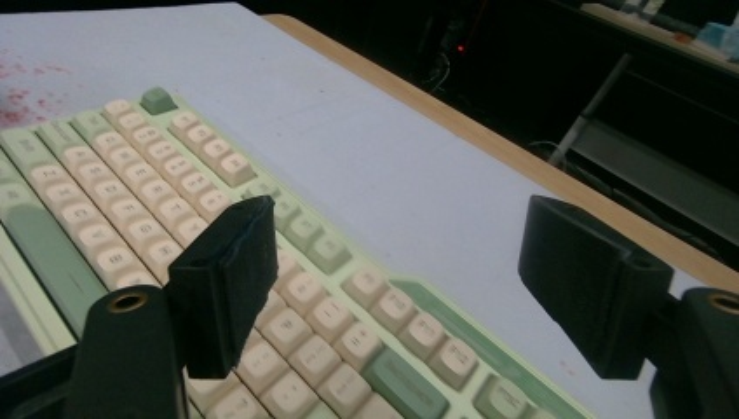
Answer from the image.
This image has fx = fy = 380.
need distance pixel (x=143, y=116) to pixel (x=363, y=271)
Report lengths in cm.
19.7 cm
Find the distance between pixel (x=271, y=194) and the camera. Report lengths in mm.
225 mm
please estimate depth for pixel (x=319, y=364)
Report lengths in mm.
166 mm
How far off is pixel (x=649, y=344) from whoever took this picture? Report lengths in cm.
6.7 cm
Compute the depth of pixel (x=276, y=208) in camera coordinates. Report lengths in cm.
22.0 cm
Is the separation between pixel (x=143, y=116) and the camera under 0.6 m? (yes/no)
yes
